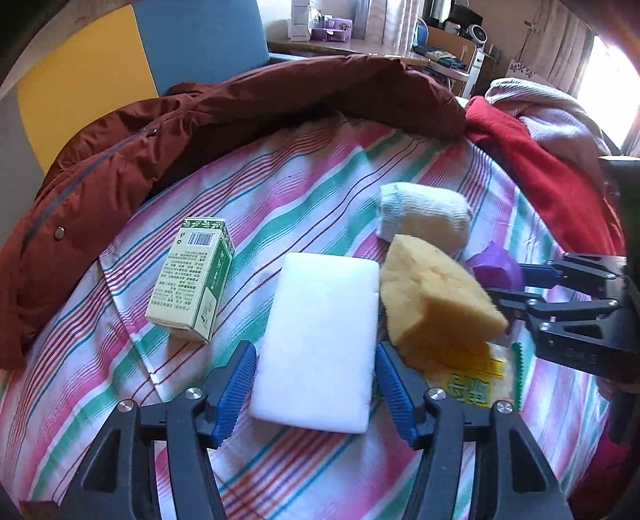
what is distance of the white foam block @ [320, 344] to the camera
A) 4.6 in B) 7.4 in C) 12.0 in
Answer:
A
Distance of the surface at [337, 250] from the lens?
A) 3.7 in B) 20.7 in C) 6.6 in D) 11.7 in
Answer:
C
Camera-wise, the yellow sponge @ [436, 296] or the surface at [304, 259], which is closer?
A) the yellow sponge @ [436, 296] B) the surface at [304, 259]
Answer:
A
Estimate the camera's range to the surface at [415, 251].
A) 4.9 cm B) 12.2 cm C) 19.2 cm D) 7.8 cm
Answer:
B
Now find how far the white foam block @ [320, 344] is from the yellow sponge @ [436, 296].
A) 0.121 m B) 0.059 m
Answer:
B
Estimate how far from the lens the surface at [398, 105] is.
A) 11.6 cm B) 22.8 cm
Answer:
B
